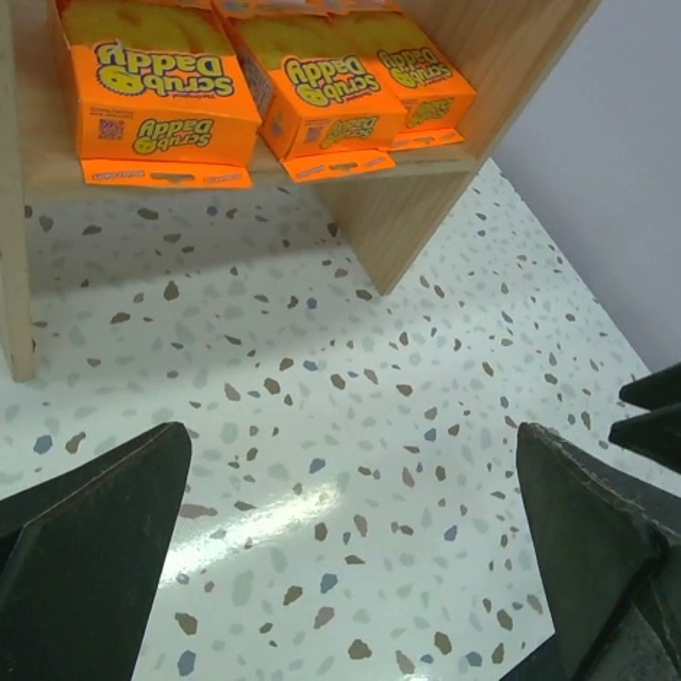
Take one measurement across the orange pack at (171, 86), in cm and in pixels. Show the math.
Real span ≈ 10.4 cm
Opposite edges: (68, 86), (247, 86)
Apparent span = 247 − 68 = 179 px
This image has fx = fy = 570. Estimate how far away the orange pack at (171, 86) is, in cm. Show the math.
Depth = focal length × real span / apparent span = 570 × 10.4 / 179 = 33.1 cm
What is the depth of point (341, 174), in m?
0.424
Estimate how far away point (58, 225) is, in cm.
54.3
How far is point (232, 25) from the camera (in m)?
0.399
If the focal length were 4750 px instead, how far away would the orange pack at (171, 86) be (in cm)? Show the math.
Depth = focal length × real span / apparent span = 4750 × 10.4 / 179 = 276.0 cm
